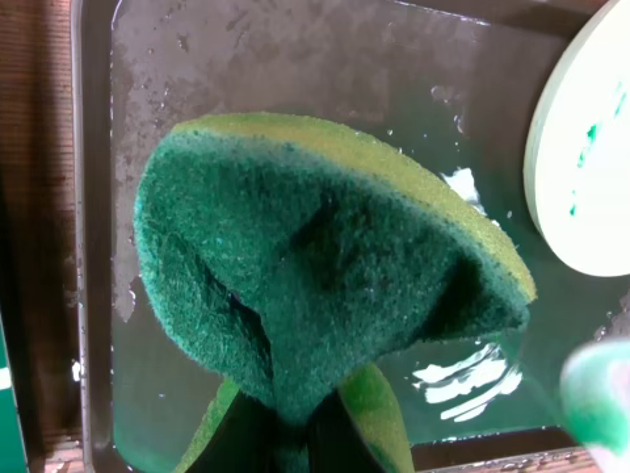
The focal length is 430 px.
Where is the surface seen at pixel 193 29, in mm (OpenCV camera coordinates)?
(-53, -91, 184)

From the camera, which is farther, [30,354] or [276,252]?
[30,354]

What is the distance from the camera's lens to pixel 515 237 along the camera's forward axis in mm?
276

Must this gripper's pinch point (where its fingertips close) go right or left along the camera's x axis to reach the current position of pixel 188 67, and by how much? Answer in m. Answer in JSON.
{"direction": "left", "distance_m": 0.051}

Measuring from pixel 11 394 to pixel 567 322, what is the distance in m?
0.351

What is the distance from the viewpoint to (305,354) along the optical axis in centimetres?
7.1

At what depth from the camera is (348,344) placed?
7.1cm

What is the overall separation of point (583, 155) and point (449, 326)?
9.27 inches

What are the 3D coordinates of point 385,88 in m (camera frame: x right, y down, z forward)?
(0.036, -0.075, 0.220)

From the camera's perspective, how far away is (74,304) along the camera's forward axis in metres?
0.202

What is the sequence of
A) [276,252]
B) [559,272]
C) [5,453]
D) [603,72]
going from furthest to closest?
[559,272]
[603,72]
[5,453]
[276,252]

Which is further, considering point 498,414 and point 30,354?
point 498,414

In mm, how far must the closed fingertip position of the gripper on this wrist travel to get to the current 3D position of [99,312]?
147

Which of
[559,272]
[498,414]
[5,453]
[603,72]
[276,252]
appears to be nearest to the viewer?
[276,252]

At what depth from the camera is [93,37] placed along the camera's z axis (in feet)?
0.555

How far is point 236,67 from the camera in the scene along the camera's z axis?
0.194 metres

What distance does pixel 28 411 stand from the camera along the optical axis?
8.19 inches

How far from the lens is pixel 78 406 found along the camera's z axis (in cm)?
21.7

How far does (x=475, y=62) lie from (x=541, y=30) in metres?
0.042

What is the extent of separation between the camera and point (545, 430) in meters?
0.341

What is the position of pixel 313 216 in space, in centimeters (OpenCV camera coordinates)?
(0.0, -0.3, 6.7)

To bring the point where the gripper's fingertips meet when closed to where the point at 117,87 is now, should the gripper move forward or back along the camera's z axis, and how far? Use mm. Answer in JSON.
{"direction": "forward", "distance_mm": 86}

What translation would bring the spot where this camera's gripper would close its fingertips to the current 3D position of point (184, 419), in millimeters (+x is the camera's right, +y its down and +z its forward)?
(-69, 71, 144)

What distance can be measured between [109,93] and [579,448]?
1.386 feet

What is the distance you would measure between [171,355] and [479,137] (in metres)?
0.209

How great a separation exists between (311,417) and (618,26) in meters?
0.258

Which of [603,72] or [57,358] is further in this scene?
[603,72]
